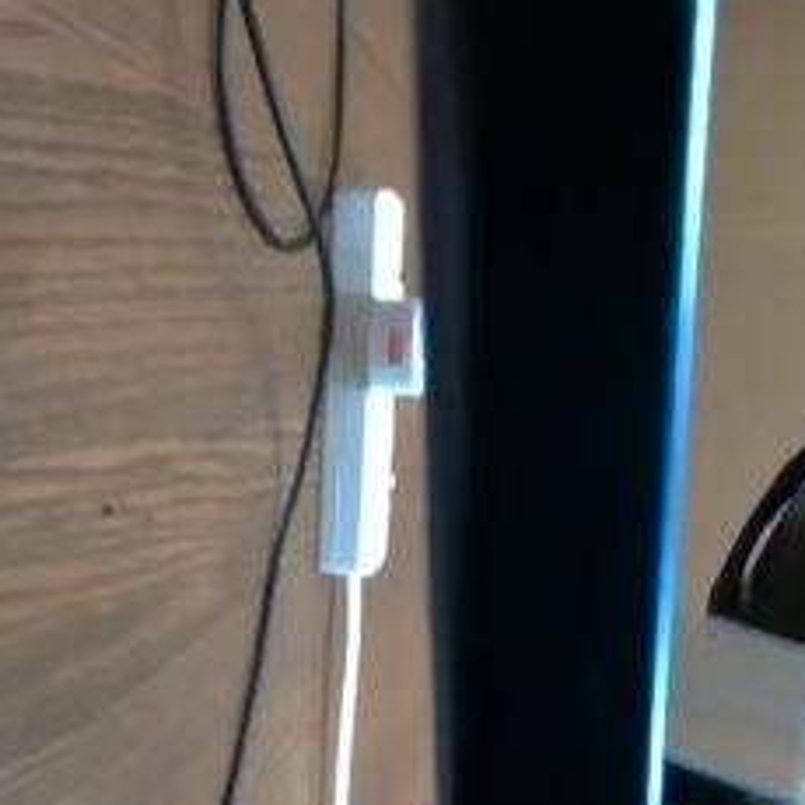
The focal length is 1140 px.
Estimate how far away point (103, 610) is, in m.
0.374
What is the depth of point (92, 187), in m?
0.344
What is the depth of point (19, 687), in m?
0.327
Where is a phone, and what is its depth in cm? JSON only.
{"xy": [551, 376], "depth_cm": 4.8}
